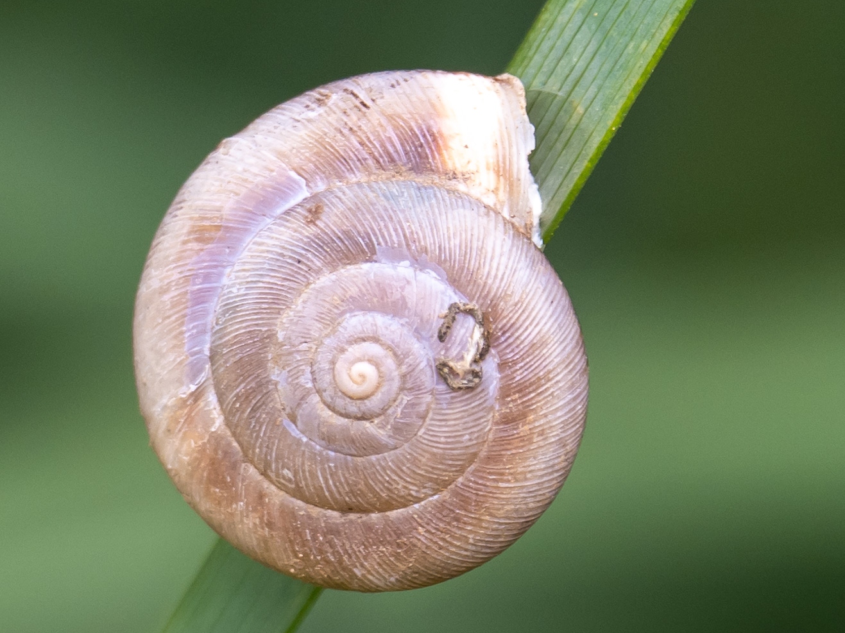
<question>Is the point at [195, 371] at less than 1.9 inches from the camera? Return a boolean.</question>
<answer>true</answer>
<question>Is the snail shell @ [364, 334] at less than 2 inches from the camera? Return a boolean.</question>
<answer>true</answer>
